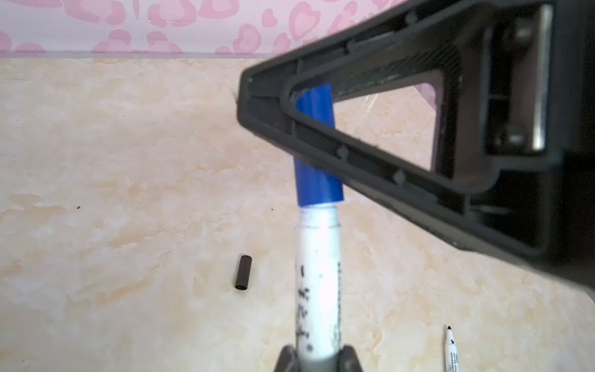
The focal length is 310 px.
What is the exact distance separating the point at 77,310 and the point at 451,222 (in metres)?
0.347

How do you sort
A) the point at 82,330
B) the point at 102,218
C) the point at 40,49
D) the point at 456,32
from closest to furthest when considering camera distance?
the point at 456,32 < the point at 82,330 < the point at 102,218 < the point at 40,49

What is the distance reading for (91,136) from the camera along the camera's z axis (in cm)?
41.2

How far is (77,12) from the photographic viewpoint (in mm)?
473

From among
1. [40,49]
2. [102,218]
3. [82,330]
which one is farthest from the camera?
[40,49]

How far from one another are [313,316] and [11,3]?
1.893 feet

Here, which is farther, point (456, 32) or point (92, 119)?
point (92, 119)

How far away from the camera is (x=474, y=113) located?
7.3cm

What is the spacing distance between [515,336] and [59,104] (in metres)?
0.682

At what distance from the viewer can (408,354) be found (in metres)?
0.364

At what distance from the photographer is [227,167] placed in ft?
1.454

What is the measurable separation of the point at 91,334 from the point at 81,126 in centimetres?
24.7

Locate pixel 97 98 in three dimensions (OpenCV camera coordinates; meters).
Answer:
(-0.273, -0.112, 0.447)

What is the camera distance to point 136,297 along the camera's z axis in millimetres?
320

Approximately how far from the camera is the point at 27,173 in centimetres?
36.2

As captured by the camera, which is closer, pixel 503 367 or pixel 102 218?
pixel 102 218

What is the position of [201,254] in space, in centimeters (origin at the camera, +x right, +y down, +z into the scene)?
(-10.8, 7.3, 36.4)

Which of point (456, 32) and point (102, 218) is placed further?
point (102, 218)

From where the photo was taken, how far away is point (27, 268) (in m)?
0.310

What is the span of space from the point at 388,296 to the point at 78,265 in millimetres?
348

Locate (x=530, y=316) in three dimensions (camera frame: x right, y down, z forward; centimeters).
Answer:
(35.1, 18.3, 44.7)

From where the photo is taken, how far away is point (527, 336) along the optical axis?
426mm

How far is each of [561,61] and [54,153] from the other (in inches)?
18.41
